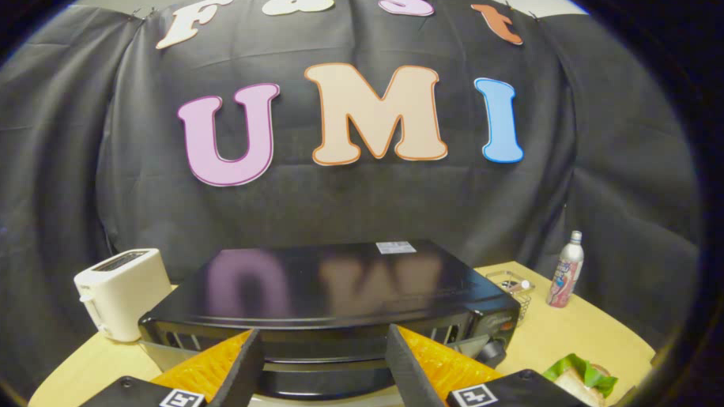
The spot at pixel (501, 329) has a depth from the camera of 6.7 inches.
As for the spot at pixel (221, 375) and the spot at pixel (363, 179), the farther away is the spot at pixel (363, 179).
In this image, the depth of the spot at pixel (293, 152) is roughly 24.5 inches.
